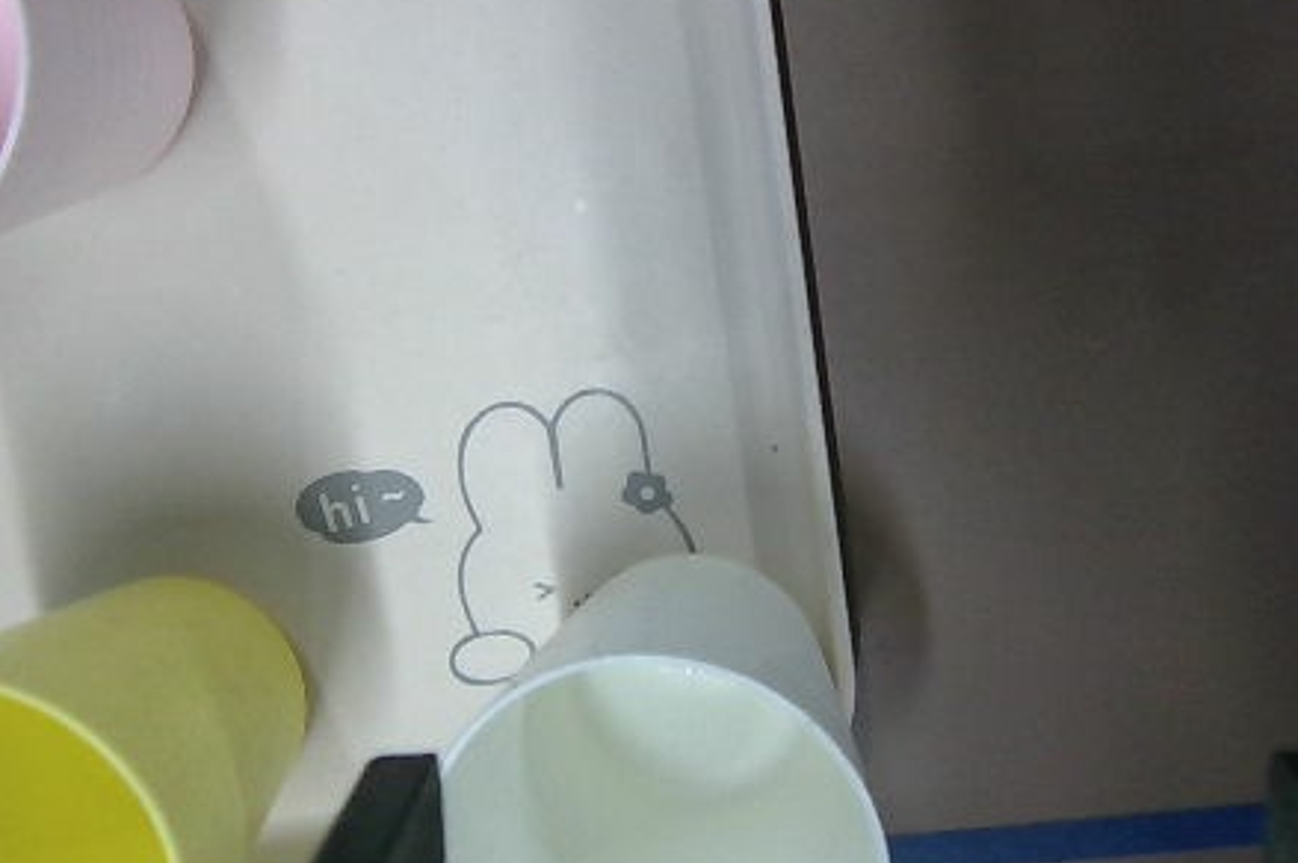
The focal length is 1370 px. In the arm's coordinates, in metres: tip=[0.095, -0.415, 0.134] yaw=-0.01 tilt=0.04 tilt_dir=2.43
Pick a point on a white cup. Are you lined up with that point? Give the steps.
White cup: at (666, 831)
Spot straight below the gripper: (843, 507)
Offset right in the picture ~ -0.039 m
Offset up in the picture ~ -0.068 m
Picture right, in the arm's axes = (cos(yaw), sin(yaw)) = (cos(-0.01), sin(-0.01)) = (1.000, -0.010)
Picture up, in the arm's axes = (-sin(yaw), cos(yaw)) = (0.010, 1.000)
Move = offset right * picture right + offset up * picture up = -0.039 * (1.000, -0.010) + (-0.068) * (0.010, 1.000) = (-0.040, -0.068) m
New position = tip + move = (0.095, -0.415) + (-0.040, -0.068) = (0.055, -0.483) m
Distance to move = sqrt((-0.040)**2 + (-0.068)**2) = 0.079 m
Lined up (within 0.02 m)? 0.079 >= 0.02, so no
